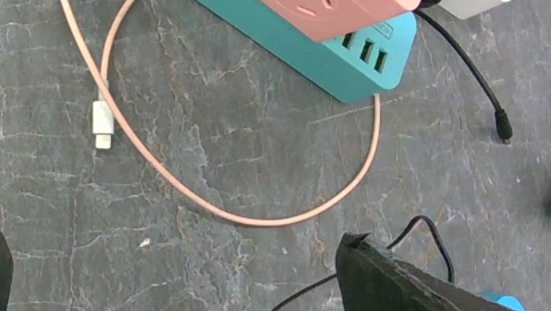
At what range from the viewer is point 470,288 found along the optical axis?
14.37 inches

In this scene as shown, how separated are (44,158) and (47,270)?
4.7 centimetres

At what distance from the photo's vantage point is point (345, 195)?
1.046 ft

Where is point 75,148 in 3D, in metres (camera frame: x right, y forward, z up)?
(-0.085, 0.237, 0.003)

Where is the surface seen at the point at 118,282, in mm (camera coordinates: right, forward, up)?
(-68, 240, -55)

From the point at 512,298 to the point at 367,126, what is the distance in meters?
0.134

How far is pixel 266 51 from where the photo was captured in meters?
0.300

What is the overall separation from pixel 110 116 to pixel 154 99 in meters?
0.026

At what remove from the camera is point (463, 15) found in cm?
38.3

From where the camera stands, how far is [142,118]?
25.7cm

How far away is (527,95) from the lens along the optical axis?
0.419 meters

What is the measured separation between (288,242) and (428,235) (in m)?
0.099

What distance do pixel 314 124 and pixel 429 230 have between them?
9.8cm

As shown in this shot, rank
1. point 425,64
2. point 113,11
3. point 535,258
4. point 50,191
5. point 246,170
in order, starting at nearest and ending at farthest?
point 50,191, point 113,11, point 246,170, point 425,64, point 535,258

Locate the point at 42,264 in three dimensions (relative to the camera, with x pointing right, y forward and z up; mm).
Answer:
(-95, 223, -45)

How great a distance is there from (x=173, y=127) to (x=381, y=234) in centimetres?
13.6

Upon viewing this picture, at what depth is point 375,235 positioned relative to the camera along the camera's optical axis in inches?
12.87

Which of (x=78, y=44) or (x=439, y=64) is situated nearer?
(x=78, y=44)

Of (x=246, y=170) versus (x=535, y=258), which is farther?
(x=535, y=258)

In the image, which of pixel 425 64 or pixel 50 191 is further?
pixel 425 64

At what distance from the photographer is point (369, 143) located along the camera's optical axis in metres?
0.333

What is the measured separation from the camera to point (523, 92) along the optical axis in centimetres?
41.7

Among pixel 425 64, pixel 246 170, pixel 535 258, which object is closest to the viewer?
pixel 246 170
